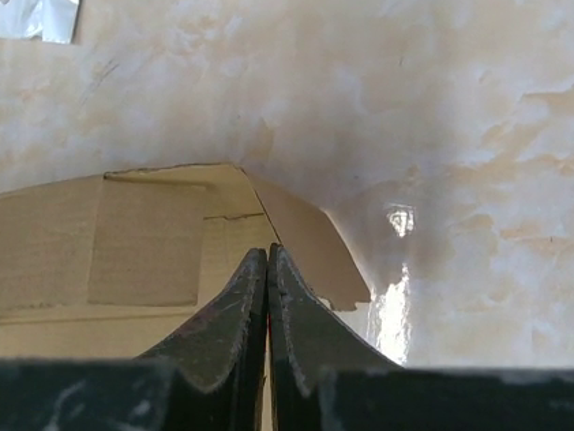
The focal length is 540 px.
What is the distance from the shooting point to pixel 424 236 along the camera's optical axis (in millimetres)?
242

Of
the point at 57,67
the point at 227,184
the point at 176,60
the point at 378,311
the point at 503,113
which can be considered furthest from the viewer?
the point at 57,67

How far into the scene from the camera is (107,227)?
0.194 metres

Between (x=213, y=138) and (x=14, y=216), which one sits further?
(x=213, y=138)

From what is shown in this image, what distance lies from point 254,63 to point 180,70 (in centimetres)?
4.5

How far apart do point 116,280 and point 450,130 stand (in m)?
0.154

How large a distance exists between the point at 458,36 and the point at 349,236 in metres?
0.104

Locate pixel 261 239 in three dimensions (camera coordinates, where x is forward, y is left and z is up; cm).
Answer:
(27.1, 1.3, -1.2)

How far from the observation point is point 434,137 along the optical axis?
0.789ft

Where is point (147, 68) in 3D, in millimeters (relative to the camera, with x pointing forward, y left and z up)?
(301, 80, 84)

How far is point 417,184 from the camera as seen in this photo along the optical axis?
24.3cm

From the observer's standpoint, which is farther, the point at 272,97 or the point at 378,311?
the point at 272,97

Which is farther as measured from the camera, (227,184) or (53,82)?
(53,82)

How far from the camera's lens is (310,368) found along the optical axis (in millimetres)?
73

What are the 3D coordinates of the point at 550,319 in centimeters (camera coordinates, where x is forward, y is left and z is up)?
(22.3, -10.9, -4.3)

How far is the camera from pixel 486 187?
0.232m

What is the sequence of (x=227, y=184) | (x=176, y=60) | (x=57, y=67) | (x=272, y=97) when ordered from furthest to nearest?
(x=57, y=67), (x=176, y=60), (x=272, y=97), (x=227, y=184)

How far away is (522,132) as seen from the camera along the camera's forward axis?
0.743 ft

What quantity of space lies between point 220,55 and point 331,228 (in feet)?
0.369

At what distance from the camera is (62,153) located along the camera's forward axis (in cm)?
32.5

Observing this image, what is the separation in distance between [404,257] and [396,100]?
7.3 centimetres

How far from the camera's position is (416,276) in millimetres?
243

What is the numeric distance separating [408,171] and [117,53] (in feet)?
0.605
